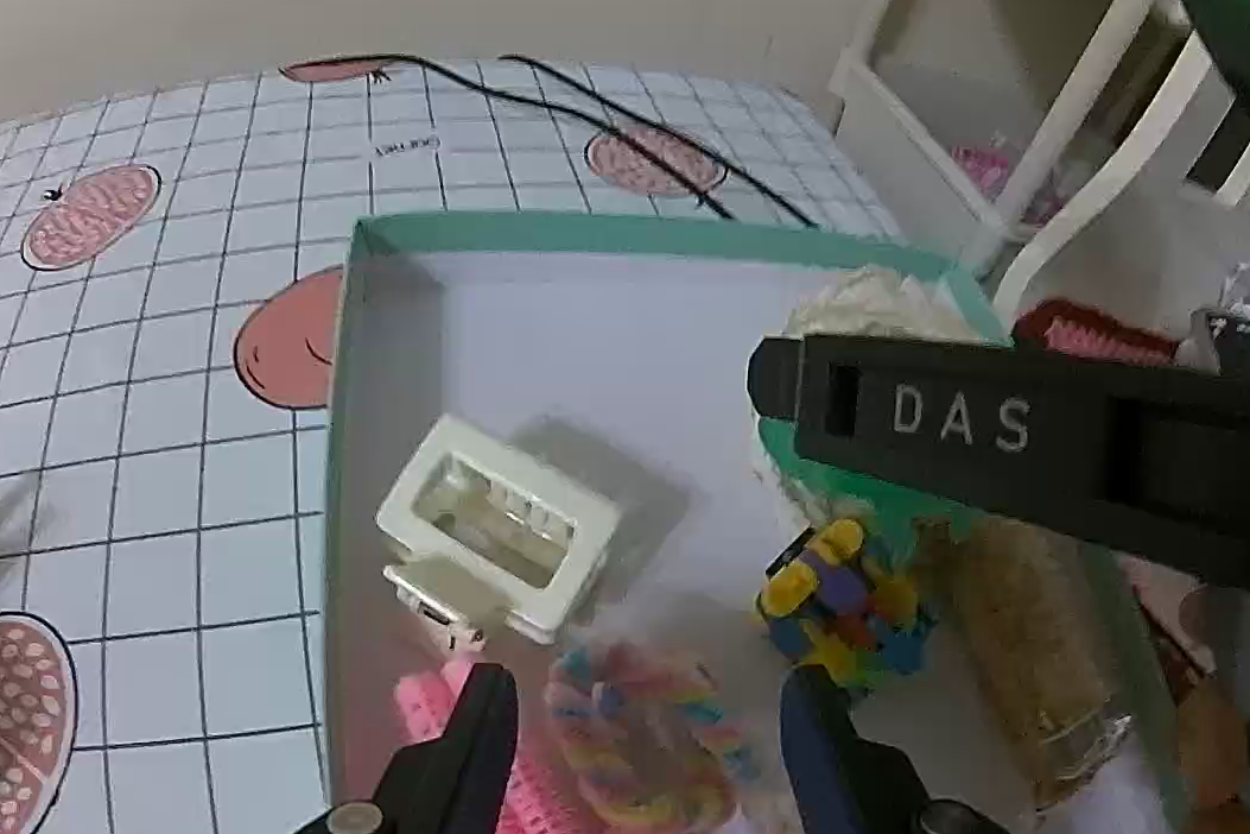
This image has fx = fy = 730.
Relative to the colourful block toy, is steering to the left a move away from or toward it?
away from
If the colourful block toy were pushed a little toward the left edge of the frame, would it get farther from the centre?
no
